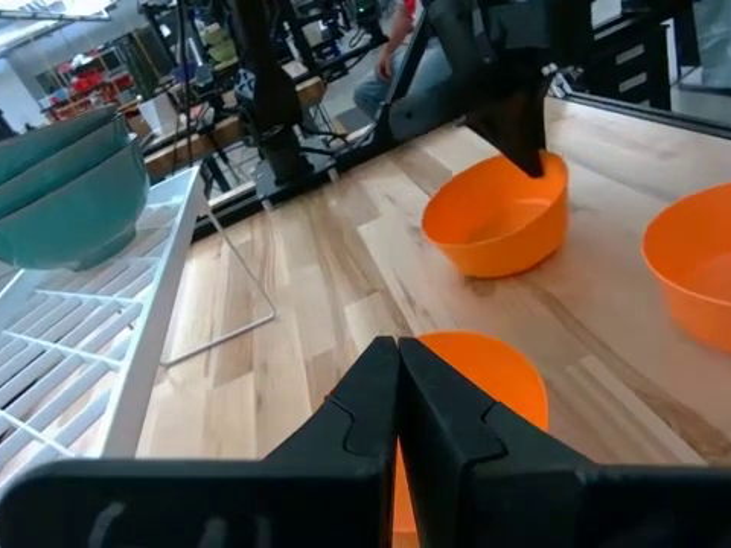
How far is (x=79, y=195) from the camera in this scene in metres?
0.265

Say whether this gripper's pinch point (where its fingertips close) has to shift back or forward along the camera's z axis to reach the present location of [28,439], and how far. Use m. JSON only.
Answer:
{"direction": "forward", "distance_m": 0.061}

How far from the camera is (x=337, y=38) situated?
2.017m

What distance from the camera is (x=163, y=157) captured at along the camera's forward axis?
1.781 meters

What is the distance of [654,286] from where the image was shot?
320 mm

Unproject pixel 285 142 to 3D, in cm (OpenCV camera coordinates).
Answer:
(-11.7, -19.1, 71.6)

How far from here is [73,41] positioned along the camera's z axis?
3.806 metres

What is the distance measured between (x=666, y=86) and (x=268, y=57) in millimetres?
621

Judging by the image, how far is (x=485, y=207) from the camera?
44.9cm

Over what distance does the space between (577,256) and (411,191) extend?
0.260 metres

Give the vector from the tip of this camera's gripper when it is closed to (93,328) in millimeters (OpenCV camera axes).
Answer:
(-141, 6, 128)

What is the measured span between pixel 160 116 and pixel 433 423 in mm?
2457

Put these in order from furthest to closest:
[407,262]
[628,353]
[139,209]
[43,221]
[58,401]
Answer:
1. [407,262]
2. [139,209]
3. [628,353]
4. [43,221]
5. [58,401]

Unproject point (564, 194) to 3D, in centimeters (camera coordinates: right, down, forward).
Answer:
(14.4, -5.8, 35.8)

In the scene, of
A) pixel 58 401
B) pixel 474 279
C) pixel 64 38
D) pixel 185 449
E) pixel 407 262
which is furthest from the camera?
pixel 64 38

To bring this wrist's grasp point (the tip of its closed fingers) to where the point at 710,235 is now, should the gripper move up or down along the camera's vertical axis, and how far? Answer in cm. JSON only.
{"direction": "up", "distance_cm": 4.4}

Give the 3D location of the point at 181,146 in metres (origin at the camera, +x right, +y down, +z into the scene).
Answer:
(-0.667, -0.461, 1.780)

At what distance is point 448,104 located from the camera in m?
0.345

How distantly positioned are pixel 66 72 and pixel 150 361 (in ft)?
15.116

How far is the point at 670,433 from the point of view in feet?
0.782

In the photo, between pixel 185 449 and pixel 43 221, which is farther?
pixel 185 449

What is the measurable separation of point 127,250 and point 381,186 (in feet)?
1.264

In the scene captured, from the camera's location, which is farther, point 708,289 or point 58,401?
point 708,289

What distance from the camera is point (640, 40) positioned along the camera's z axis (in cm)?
74.1

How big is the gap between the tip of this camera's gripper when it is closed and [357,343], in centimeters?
28.5

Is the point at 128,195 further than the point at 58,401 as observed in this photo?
Yes

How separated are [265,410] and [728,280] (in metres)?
0.317
